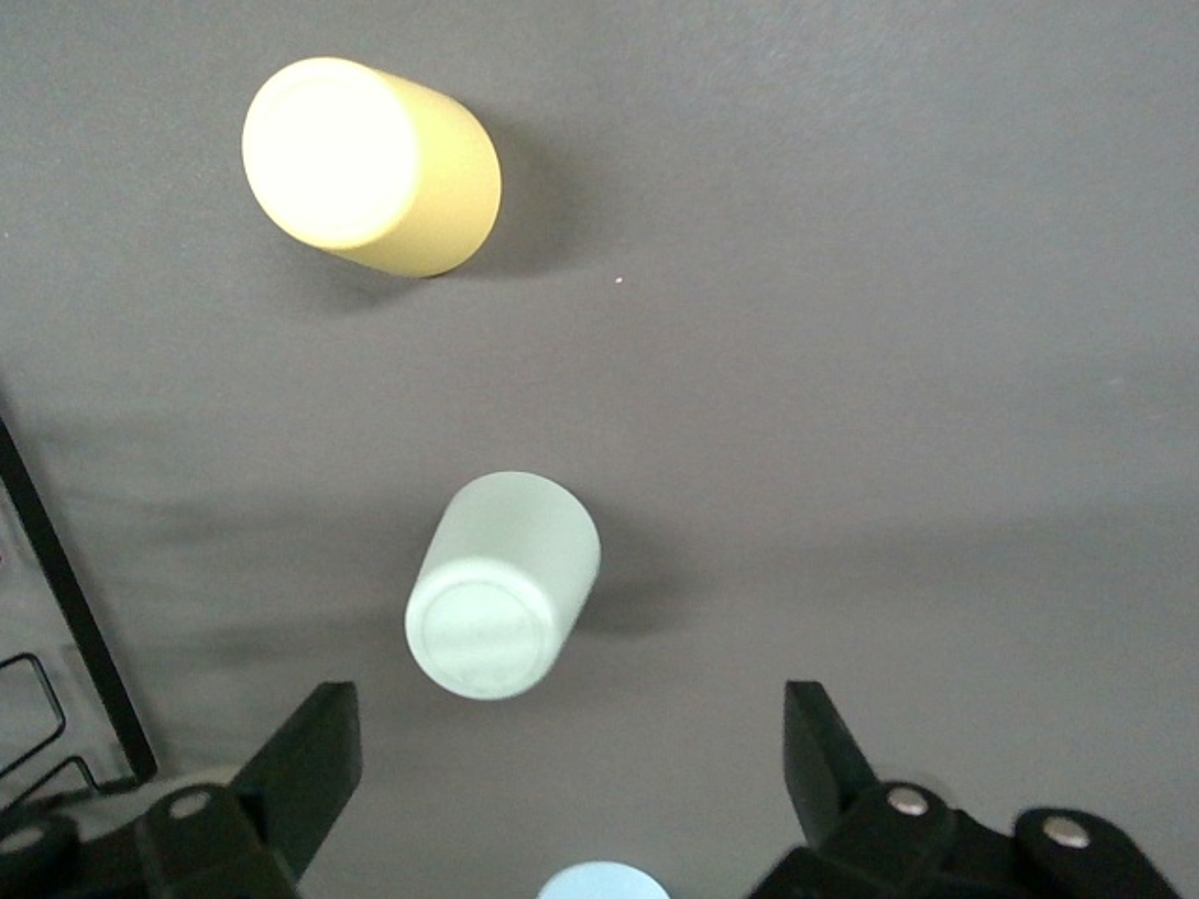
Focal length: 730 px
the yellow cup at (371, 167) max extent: 100 mm
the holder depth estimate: 348 mm
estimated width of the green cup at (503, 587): 63 mm
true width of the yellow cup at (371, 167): 61 mm
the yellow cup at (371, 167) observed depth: 223 mm
